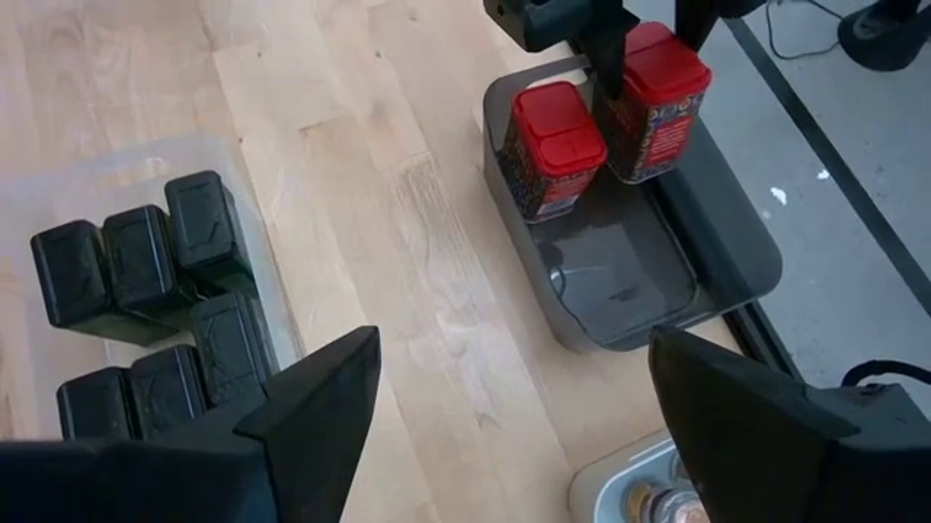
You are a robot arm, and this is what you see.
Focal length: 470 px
- How far must I push the gripper forward so the fingertips line up with the dark grey bin at (684,276)?
A: 25 cm
B: 51 cm
C: 12 cm
D: 106 cm
- A
- need to line the fingers up with the dark grey bin at (684,276), which way, left or right?
A: left
B: right
- B
